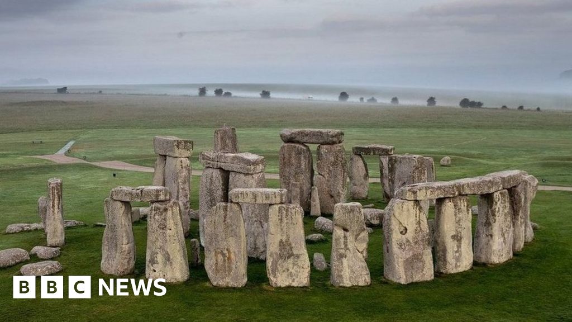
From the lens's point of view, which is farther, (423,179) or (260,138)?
(260,138)

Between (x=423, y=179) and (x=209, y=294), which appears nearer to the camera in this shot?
(x=209, y=294)

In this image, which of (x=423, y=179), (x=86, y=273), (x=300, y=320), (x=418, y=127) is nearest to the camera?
(x=300, y=320)

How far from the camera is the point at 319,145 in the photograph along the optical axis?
25625mm

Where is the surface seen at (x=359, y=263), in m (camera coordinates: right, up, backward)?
(1.77, -2.48, -16.08)

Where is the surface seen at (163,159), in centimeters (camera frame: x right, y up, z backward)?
(-414, 5, -2247)

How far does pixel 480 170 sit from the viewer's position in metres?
35.5

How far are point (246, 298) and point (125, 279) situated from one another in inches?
134

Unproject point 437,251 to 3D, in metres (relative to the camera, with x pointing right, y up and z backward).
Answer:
(3.90, -2.34, -17.19)

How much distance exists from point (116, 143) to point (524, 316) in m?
45.4

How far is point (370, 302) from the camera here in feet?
49.6

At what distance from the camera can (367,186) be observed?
28.1 m

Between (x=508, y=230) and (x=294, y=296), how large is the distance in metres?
6.51

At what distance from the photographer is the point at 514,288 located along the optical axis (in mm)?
16156

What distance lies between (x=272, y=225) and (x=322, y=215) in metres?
9.21

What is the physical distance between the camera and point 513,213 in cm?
1895

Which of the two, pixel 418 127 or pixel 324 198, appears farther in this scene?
pixel 418 127

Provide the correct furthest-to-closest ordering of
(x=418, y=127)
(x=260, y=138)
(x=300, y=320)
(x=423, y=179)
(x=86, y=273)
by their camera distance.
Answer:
(x=418, y=127)
(x=260, y=138)
(x=423, y=179)
(x=86, y=273)
(x=300, y=320)

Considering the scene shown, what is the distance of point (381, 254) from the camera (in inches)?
741

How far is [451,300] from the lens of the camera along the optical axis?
15.3 m

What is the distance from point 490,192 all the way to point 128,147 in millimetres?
38440

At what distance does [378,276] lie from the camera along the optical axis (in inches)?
664

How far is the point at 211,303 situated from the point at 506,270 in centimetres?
781
